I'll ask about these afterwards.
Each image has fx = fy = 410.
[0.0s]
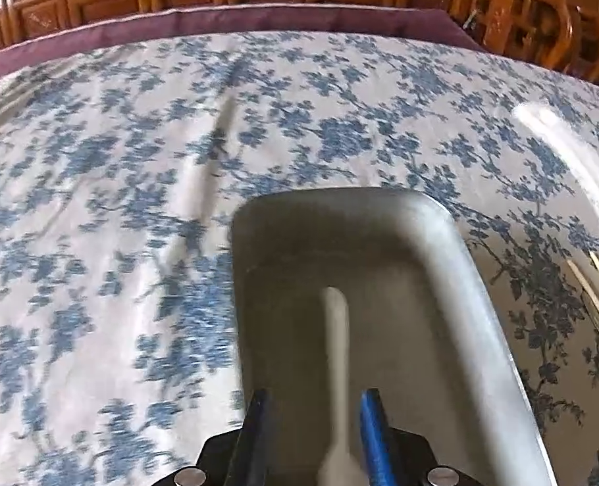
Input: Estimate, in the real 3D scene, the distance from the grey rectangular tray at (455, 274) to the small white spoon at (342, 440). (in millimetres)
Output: About 107 millimeters
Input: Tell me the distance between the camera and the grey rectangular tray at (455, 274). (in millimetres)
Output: About 209 millimeters
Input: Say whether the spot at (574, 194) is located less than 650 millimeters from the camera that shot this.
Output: Yep
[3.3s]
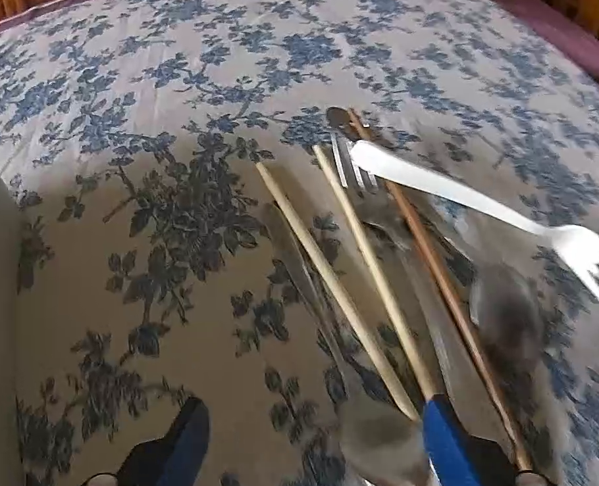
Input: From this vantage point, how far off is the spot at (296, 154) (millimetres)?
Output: About 225 millimeters
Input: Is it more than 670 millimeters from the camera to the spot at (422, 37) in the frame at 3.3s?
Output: Nope
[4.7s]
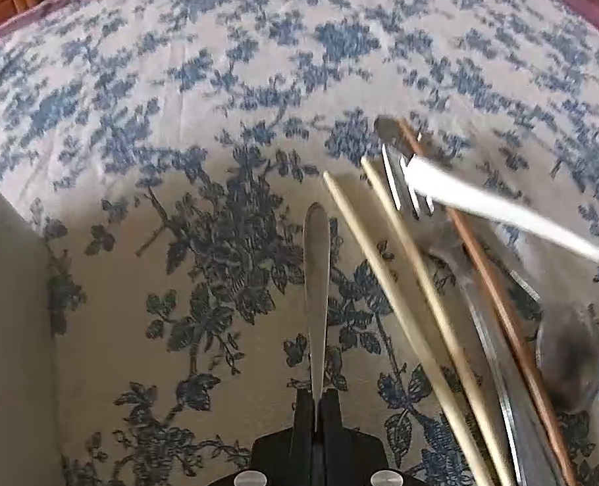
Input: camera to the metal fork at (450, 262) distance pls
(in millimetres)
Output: About 169 millimeters
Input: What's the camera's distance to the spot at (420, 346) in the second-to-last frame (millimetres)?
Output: About 158 millimeters
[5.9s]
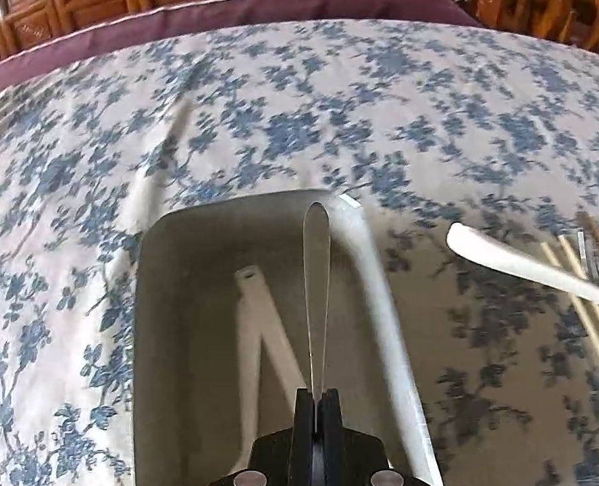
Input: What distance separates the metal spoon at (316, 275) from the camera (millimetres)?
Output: About 148 millimeters
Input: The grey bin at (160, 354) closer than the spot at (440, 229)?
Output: Yep
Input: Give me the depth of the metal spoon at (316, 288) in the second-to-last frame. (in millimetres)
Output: About 160 millimeters
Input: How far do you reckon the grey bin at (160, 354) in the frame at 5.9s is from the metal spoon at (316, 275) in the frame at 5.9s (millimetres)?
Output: About 102 millimeters
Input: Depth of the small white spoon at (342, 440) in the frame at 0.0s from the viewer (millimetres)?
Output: About 177 millimeters
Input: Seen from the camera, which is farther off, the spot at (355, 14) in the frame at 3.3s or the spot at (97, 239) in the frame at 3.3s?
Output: The spot at (355, 14) in the frame at 3.3s
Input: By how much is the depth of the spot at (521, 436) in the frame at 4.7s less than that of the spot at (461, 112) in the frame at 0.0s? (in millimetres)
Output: 283 millimeters
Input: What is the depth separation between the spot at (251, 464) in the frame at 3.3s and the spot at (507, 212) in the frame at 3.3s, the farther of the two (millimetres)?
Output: About 40 millimeters
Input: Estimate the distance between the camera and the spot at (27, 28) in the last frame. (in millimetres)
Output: About 938 millimeters
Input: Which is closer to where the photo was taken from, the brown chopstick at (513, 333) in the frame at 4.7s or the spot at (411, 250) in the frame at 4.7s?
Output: The brown chopstick at (513, 333) in the frame at 4.7s
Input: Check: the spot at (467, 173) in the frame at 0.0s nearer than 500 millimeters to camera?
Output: Yep
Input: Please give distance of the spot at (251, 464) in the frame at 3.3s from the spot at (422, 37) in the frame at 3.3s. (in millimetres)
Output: About 391 millimeters
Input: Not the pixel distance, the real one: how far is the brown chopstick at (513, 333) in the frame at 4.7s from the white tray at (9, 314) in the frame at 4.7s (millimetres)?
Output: About 197 millimeters
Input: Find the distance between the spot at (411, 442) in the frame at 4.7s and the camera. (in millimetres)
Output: About 130 millimeters
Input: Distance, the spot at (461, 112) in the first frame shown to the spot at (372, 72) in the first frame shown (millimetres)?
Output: About 116 millimeters
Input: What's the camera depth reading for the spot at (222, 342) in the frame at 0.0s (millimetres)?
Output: About 216 millimeters
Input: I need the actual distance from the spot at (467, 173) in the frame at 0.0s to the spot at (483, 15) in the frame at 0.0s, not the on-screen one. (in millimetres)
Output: About 875 millimeters
